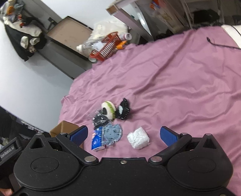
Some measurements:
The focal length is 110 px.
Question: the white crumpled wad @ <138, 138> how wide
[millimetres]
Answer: 43 millimetres.

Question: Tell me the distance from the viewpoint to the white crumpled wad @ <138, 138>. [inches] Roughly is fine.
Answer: 9 inches.

